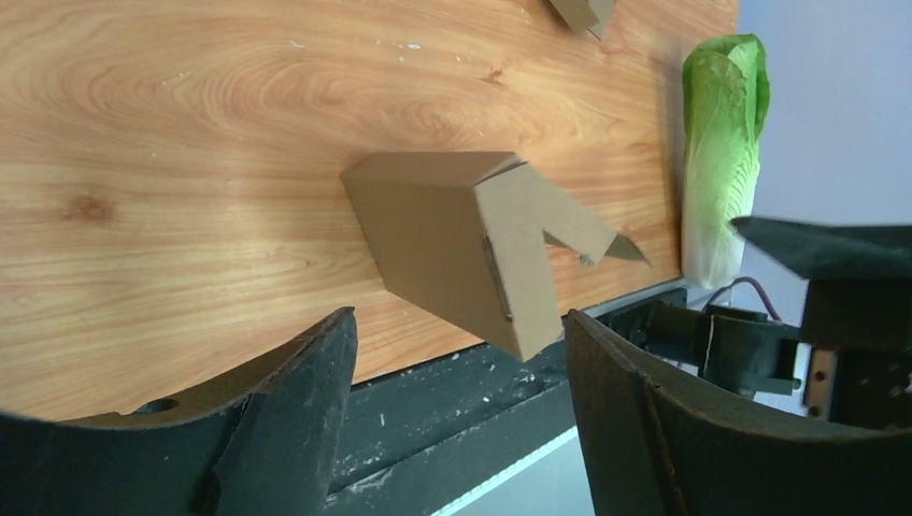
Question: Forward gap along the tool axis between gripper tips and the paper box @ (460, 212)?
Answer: 5.0 centimeters

